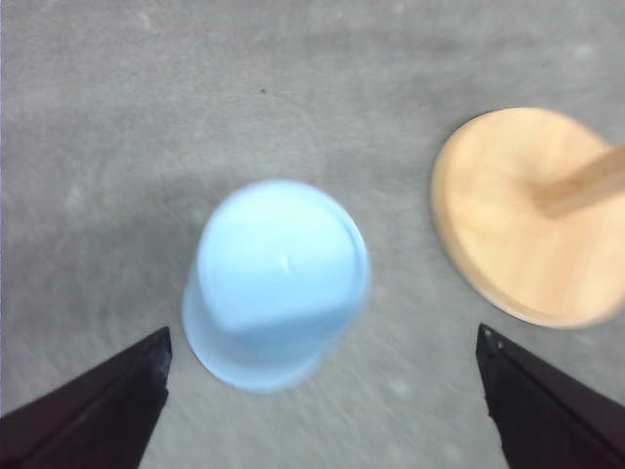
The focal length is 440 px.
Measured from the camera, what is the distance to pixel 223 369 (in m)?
0.24

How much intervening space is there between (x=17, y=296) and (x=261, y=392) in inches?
5.35

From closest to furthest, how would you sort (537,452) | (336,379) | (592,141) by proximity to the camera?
(537,452) < (336,379) < (592,141)

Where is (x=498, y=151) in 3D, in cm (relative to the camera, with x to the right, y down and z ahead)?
(11.9, -5.6, 30.6)

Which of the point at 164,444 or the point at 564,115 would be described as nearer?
the point at 164,444

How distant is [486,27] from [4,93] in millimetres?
339

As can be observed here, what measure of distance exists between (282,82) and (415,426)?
23.1cm

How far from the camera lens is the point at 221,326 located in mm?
141

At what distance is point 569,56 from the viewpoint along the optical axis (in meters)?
0.36

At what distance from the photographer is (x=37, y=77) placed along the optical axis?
0.876ft

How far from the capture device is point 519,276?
0.28 metres

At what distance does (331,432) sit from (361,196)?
14.1 centimetres

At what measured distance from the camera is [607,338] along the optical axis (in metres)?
0.29

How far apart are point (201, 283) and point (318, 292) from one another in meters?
0.04

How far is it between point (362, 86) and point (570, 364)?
0.749ft

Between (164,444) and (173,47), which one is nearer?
(164,444)

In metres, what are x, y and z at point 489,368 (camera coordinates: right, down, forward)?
(0.043, 0.035, 0.116)

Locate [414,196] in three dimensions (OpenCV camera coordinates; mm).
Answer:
(60, -25, 295)

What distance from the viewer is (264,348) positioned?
0.14 metres

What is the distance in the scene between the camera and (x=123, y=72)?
0.916 feet

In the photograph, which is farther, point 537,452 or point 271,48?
point 271,48

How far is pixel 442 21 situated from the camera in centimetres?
34.7

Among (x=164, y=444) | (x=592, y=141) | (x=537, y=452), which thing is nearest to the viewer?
(x=537, y=452)
